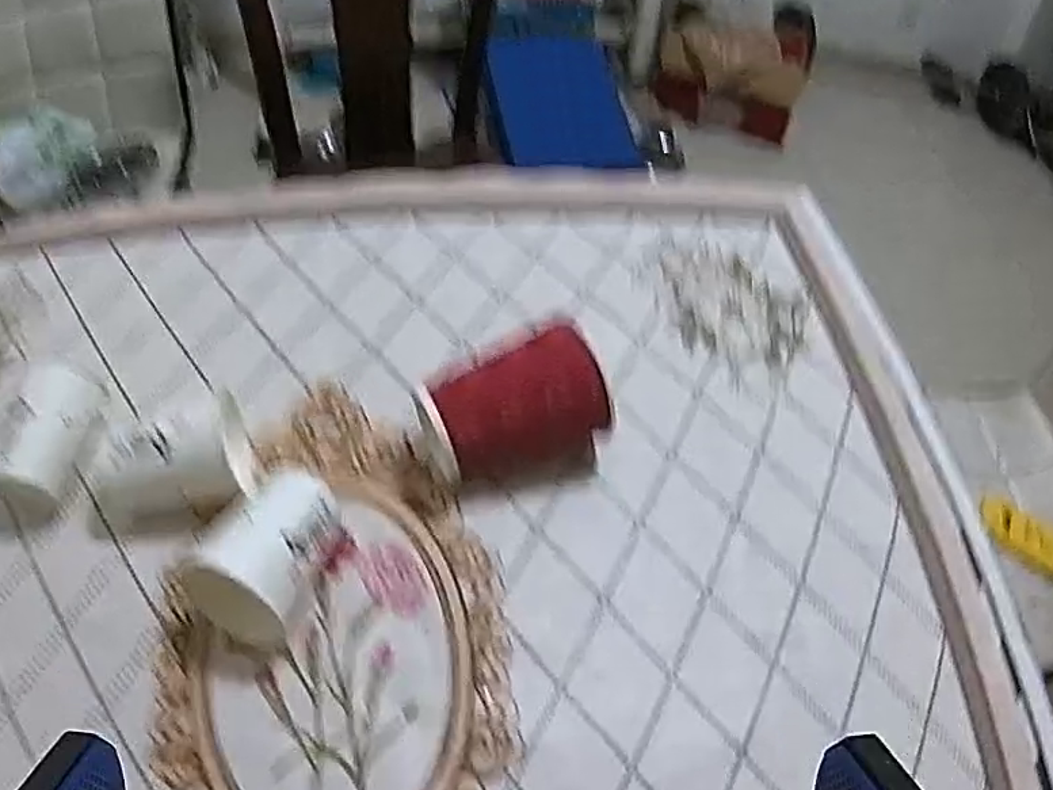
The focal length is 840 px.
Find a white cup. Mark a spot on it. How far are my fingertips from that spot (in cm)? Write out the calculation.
Where the fingertips would meet: pixel (474, 733), depth ≈ 12.9 cm
White cup: pixel (252, 568), depth ≈ 43.6 cm
Forward = object depth - fingertip depth = 43.6 - 12.9 = 30.7 cm
Right of the fingertips ≈ -11.5 cm
Down from the fingertips ≈ -0.1 cm
Straight-line distance = √(forward² + right² + down²) = √(30.7² + (-11.5)² + (-0.1)²) = 32.8 cm
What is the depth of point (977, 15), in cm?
214.7
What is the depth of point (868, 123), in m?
2.196
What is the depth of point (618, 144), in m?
1.637
